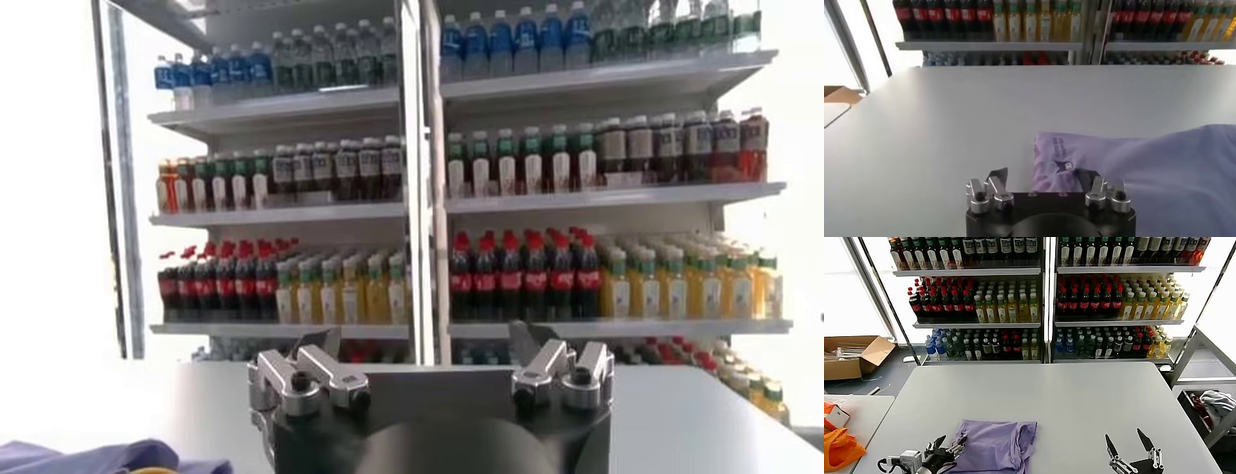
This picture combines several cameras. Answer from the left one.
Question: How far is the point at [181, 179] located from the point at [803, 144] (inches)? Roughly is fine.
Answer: 75in

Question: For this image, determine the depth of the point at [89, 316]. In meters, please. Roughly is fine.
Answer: 2.10m

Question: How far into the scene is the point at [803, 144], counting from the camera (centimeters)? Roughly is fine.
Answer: 123cm

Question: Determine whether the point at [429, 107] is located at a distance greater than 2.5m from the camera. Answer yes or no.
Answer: no

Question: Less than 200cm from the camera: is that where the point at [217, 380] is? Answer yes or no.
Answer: yes

